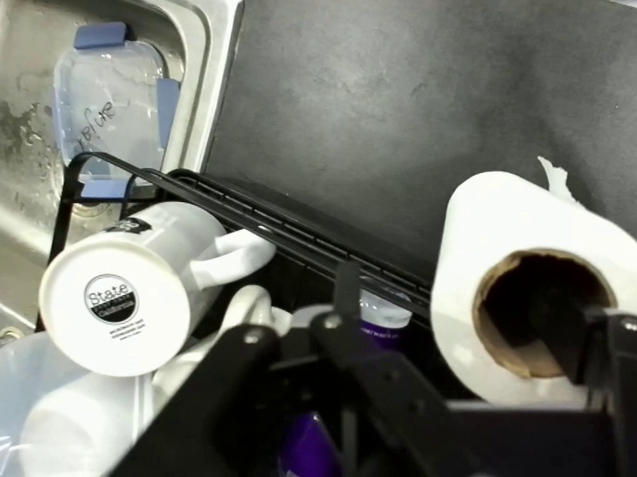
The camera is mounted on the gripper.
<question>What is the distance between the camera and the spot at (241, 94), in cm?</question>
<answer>In camera coordinates, the spot at (241, 94) has a depth of 41.4 cm.</answer>
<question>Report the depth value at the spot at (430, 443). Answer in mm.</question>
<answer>Relative to the camera, the spot at (430, 443) sits at a depth of 74 mm.</answer>
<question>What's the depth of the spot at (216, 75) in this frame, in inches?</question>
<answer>The spot at (216, 75) has a depth from the camera of 16.5 in.</answer>
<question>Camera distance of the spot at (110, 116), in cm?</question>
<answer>The spot at (110, 116) appears at a camera distance of 62.5 cm.</answer>
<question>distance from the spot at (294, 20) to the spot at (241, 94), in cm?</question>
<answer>The spot at (241, 94) lies at a distance from the spot at (294, 20) of about 7.4 cm.</answer>
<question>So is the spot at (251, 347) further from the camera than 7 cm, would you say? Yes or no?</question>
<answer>Yes</answer>
